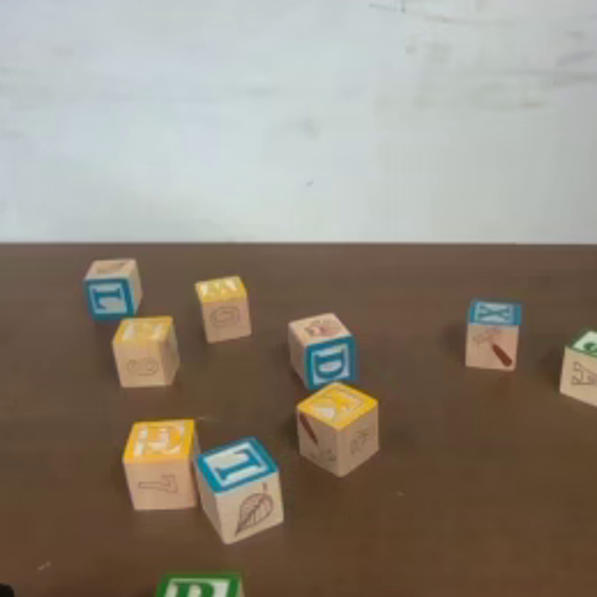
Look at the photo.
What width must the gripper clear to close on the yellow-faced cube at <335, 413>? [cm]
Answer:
Approximately 4.0 centimeters.
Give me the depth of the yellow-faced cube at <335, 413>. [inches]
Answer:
I'd estimate 14.5 inches.
